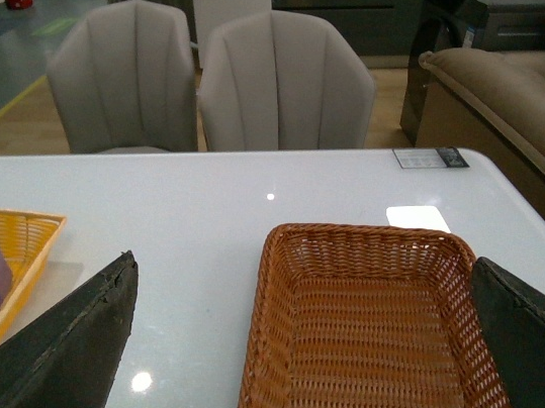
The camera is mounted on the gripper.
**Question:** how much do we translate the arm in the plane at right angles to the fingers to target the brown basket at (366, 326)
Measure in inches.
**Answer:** 4.0 to the right and 12.2 down

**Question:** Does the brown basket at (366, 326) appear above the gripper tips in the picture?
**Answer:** no

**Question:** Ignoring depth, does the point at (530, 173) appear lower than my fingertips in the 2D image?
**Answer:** no

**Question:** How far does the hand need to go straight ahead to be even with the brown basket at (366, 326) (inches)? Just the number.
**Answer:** 9.4

